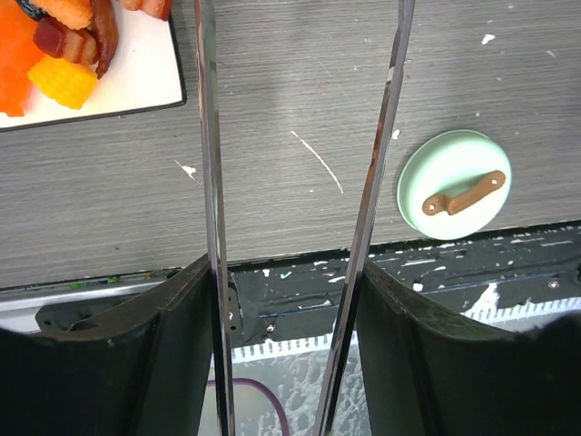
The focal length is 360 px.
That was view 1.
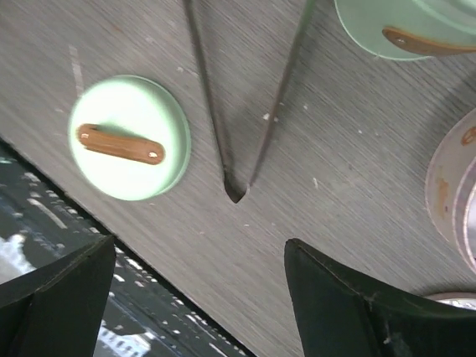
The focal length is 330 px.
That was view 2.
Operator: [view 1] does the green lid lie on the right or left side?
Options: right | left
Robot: right
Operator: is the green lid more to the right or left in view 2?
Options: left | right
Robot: left
